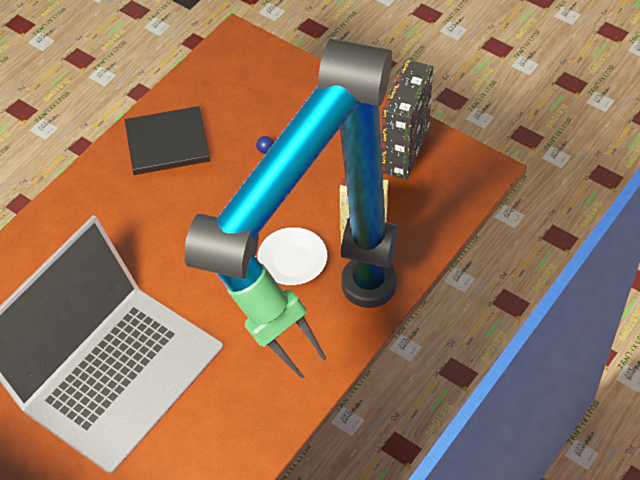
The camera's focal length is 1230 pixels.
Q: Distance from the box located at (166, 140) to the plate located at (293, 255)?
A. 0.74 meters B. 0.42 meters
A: B
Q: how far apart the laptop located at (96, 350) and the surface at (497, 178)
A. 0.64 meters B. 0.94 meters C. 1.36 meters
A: B
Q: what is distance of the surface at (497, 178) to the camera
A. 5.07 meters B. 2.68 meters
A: B
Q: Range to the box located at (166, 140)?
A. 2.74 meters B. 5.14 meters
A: A
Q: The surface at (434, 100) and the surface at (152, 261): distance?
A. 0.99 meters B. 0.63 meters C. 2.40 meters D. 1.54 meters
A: D
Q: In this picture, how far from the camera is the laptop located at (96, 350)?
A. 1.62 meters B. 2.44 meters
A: B
